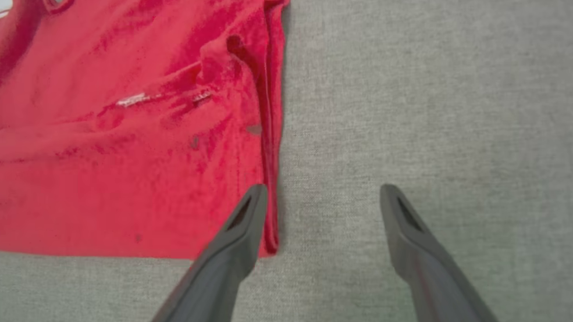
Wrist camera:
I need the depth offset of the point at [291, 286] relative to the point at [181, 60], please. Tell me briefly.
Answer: Estimated -5.1 centimeters.
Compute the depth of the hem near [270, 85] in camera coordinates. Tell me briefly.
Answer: 16.3 centimeters from the camera.
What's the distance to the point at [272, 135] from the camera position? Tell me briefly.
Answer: It's roughly 15.5 centimeters from the lens.
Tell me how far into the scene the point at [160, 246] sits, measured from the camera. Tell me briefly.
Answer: 16.1 centimeters.
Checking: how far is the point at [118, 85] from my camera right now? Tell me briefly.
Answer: Estimated at 20.4 centimeters.
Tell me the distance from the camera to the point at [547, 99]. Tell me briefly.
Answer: 11.9 centimeters, roughly.
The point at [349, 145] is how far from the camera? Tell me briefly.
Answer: About 14.2 centimeters.
